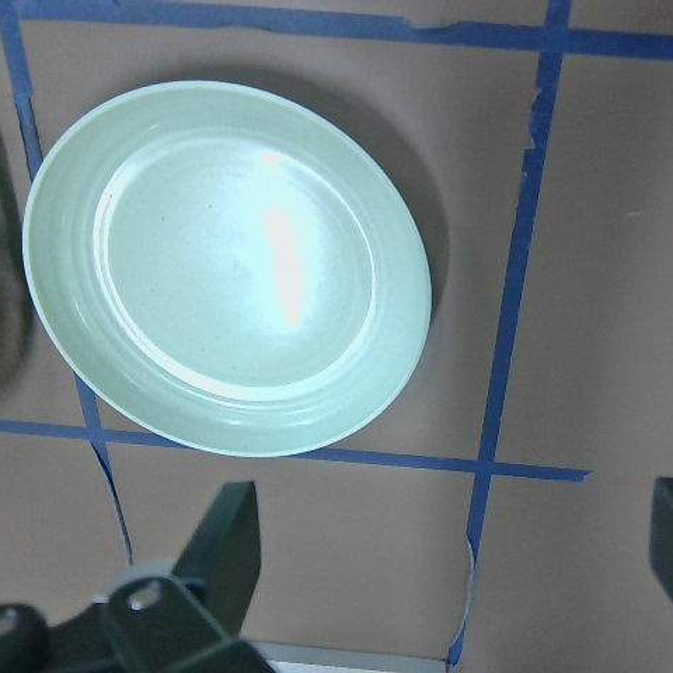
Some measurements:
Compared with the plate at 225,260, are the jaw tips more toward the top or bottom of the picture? Bottom
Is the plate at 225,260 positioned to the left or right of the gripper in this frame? Left
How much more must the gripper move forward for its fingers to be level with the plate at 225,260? 7 in
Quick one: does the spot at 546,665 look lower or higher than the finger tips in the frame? Lower
